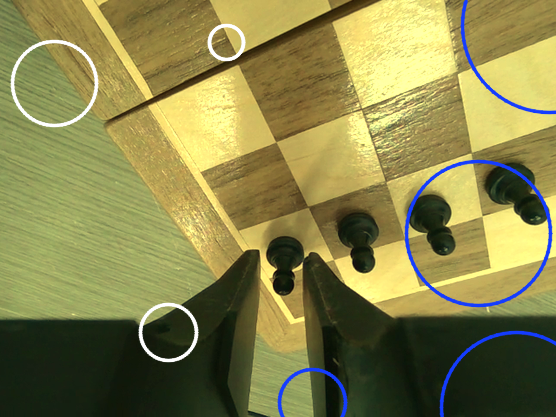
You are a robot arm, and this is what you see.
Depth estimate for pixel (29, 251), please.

20.5 centimeters

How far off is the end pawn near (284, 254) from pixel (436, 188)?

6.3 centimeters

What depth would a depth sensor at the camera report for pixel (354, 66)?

11.5 centimeters

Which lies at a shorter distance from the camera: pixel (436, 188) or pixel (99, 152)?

Pixel (436, 188)

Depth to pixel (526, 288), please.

16.5 centimeters

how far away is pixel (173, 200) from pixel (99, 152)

4.9 centimeters

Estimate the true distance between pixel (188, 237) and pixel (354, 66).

9.3 centimeters

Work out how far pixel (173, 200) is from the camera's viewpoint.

14.7 centimeters

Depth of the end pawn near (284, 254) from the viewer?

15.0 centimeters

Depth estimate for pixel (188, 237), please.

15.8 centimeters

